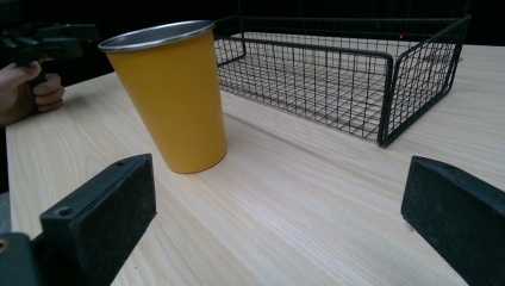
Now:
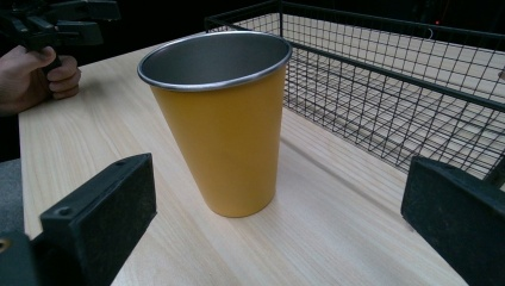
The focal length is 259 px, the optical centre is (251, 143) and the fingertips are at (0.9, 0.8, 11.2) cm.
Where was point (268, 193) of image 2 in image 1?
[218, 151]
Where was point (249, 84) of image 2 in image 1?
[181, 42]
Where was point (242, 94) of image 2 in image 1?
[178, 53]
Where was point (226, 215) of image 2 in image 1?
[183, 171]
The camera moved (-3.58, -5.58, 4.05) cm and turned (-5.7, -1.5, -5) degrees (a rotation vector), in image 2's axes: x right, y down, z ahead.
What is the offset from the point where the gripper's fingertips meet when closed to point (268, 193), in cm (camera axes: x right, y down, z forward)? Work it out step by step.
In image 1: (218, 151)
Lens distortion: small
Corrected for the turn = (218, 151) rotated by (5.7, 1.5, 5) degrees = (225, 123)
Parallax in y = 123 - 193 = -70 px
Pixels from centre = 123 - 143 = -20 px
Depth = (focal length * move down - pixels from centre * move ahead) / parallax = (259 * (-5.58) - (-20) * 4.05) / (-70) = (-1445.22 - (-81)) / (-70) = -1364.22 / (-70) = 19.5 cm
Right of the camera = (x - centre x) * depth / focal length = (268 - 251) * 19.5 / 259 = 1.3 cm
Down from the camera = (y - centre y) * depth / focal length = (193 - 143) * 19.5 / 259 = 3.8 cm
From the fingertips = (right, down, depth) - fingertips = (1.3, 3.8, 19.5) - (0.9, 0.8, 11.2) = (0.4, 3.0, 8.3) cm
If I closed now, would that point be between the fingertips? no
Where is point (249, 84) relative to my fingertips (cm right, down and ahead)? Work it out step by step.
In image 1: (181, 42)
Lens distortion: small
Corrected for the turn = (181, 42) rotated by (5.7, 1.5, 5) degrees = (196, 6)
Parallax in y = 6 - 84 = -78 px
Pixels from centre = 6 - 143 = -137 px
Depth = (focal length * move down - pixels from centre * move ahead) / parallax = (259 * (-5.58) - (-137) * 4.05) / (-78) = (-1445.22 - (-554.85)) / (-78) = -890.37 / (-78) = 11.4 cm
Right of the camera = (x - centre x) * depth / focal length = (249 - 251) * 11.4 / 259 = -0.1 cm
Down from the camera = (y - centre y) * depth / focal length = (84 - 143) * 11.4 / 259 = -2.6 cm
From the fingertips = (right, down, depth) - fingertips = (-0.1, -2.6, 11.4) - (0.9, 0.8, 11.2) = (-1.0, -3.4, 0.2) cm
If I closed now, would that point be between the fingertips? no
